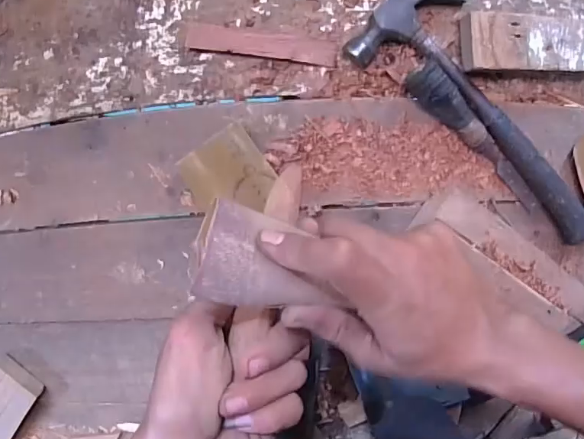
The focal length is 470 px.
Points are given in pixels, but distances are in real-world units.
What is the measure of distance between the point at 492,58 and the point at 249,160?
243 mm

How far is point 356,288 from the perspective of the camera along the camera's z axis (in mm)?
227

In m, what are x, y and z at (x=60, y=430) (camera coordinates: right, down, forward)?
(-0.310, 0.258, 0.509)

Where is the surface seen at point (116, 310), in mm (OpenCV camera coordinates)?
(-190, 92, 473)

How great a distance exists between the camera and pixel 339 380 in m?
0.492

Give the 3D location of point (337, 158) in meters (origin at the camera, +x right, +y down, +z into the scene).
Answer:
(0.042, -0.057, 0.440)

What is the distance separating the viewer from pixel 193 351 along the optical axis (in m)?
0.230

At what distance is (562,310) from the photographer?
0.423m

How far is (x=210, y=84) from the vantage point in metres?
0.435

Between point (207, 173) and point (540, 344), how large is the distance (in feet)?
1.068

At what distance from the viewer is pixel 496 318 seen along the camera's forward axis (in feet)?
0.888

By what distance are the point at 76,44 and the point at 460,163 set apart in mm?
408

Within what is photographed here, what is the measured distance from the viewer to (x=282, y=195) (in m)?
0.288

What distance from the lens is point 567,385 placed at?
0.239 meters

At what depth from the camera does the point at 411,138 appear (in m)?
0.436
